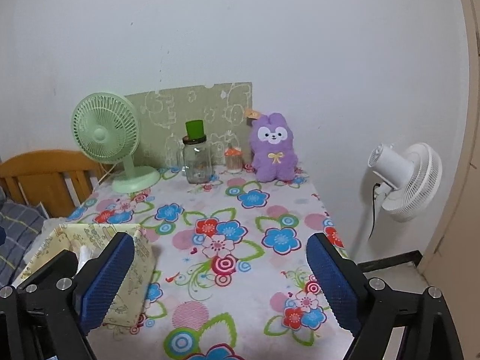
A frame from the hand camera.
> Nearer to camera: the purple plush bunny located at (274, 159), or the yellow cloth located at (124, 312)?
The yellow cloth
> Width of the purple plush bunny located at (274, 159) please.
12.3cm
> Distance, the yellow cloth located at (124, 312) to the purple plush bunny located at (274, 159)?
54.3cm
